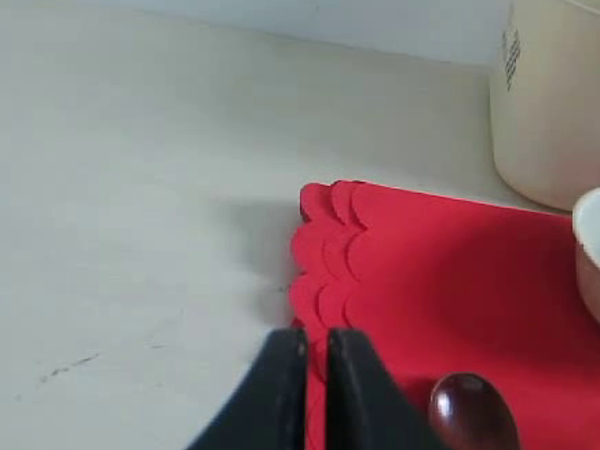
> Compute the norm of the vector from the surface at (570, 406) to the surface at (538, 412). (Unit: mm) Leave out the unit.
18
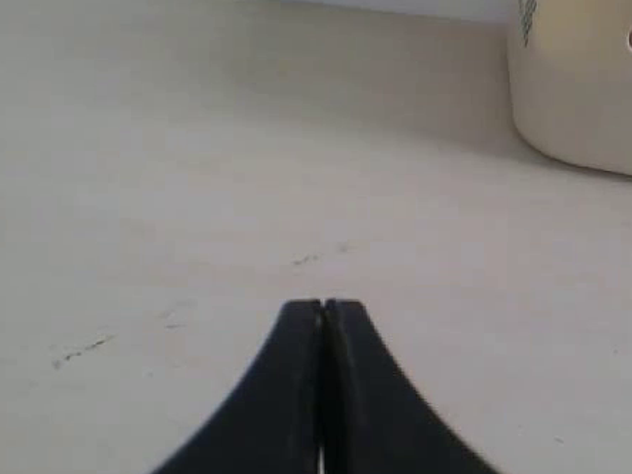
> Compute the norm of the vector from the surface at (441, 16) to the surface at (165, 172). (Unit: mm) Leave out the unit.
355
